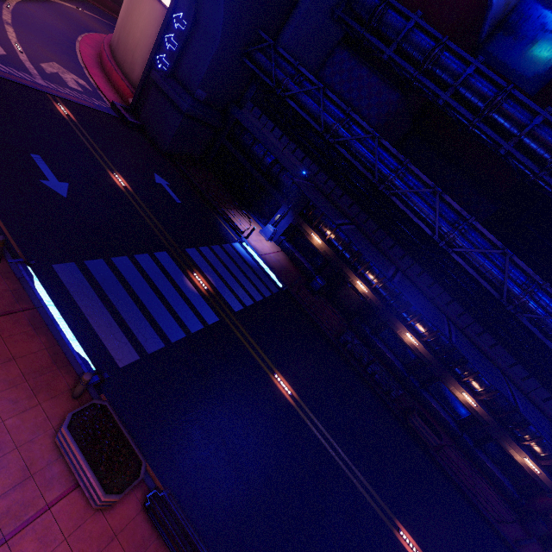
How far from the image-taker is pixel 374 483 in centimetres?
1241

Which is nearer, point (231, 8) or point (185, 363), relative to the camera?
point (185, 363)

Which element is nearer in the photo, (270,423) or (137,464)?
(137,464)

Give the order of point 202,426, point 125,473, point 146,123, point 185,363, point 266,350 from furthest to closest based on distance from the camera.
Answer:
point 146,123 → point 266,350 → point 185,363 → point 202,426 → point 125,473

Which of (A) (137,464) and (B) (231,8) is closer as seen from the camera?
(A) (137,464)

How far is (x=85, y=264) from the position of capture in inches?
421

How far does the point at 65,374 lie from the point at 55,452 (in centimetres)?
195

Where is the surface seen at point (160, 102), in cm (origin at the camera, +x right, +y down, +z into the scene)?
(-875, -1320, 2097)

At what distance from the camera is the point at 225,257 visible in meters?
17.3

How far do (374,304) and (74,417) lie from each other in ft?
60.5

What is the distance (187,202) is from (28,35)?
18.5 meters

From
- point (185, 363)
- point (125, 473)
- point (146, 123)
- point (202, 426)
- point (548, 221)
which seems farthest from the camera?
point (548, 221)

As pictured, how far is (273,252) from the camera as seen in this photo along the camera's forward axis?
21891mm

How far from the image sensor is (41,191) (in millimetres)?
11758

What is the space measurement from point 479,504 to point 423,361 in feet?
26.9

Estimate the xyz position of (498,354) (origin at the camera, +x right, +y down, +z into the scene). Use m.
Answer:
(13.99, 4.97, 17.39)

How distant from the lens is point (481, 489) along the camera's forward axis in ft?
57.1

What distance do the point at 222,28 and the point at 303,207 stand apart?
41.1 ft

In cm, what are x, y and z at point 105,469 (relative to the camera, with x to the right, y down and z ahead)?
(-387, 440, 628)

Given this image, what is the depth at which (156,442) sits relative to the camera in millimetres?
8141

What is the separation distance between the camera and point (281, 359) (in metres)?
14.1

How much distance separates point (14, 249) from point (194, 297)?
259 inches

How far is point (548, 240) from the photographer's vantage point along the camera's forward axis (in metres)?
31.8
